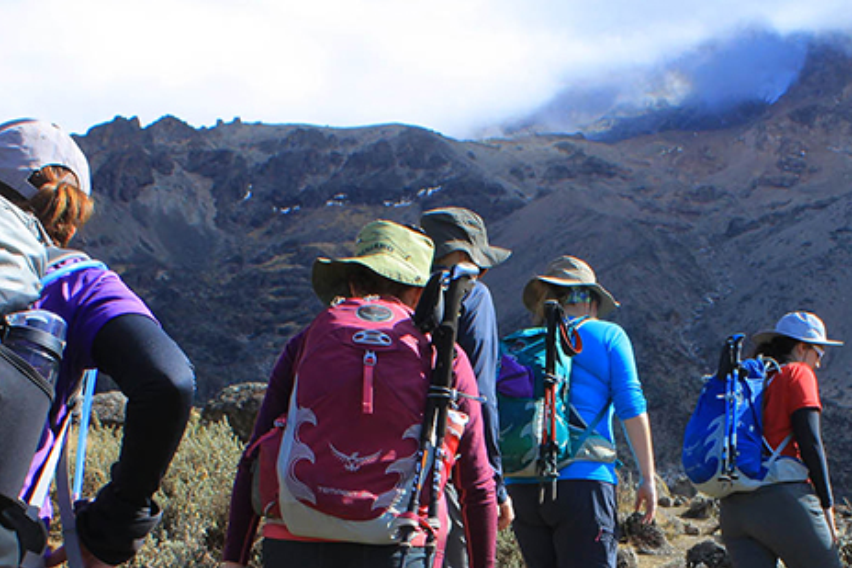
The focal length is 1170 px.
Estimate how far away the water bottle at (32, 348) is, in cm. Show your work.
Endpoints: (47, 311), (47, 383)
True size: about 11.5 cm
Size in the image = 383 - 311 = 72 px
Depth = focal length * true size / size in the image = 1170 * 11.5 / 72 = 186.9 cm
